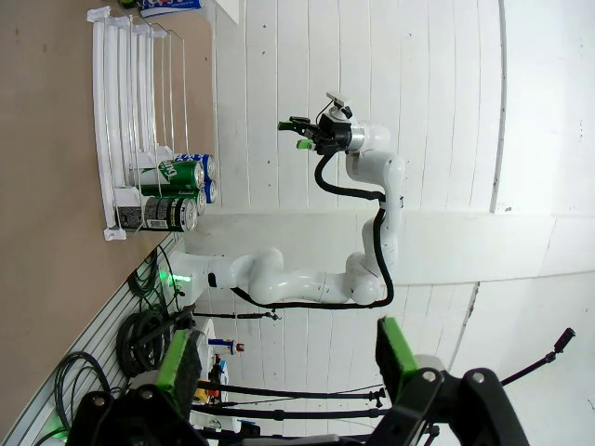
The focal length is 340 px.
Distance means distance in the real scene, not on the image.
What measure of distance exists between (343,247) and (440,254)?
0.750 meters

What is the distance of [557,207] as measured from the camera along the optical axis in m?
2.159

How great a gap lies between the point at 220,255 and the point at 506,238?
217.0cm

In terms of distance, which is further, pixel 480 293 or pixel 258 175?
pixel 480 293

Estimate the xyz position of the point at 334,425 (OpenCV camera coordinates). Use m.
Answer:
(0.380, 1.937, 2.888)

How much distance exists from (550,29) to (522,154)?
106.5cm

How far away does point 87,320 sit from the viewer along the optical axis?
1.448ft

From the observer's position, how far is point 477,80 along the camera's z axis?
1934 millimetres

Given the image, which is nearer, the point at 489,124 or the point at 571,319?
the point at 489,124

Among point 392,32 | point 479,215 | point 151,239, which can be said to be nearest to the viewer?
point 151,239

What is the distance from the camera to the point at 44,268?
34.7cm

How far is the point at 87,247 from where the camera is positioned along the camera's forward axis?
452 millimetres

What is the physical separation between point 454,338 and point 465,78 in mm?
2126

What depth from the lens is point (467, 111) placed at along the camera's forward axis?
6.580 feet

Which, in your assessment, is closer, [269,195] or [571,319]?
[269,195]

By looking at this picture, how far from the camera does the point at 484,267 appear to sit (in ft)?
7.743

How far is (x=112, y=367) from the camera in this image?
71.1 cm

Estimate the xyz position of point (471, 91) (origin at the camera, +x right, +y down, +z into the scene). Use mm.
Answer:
(1208, -929, 1960)

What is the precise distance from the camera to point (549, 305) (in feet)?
8.159

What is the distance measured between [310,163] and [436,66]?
1082 millimetres

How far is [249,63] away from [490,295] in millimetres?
2550

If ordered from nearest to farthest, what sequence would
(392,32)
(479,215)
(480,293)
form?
(392,32)
(479,215)
(480,293)

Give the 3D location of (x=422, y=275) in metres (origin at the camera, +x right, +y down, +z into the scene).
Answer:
(0.963, 0.367, 2.414)
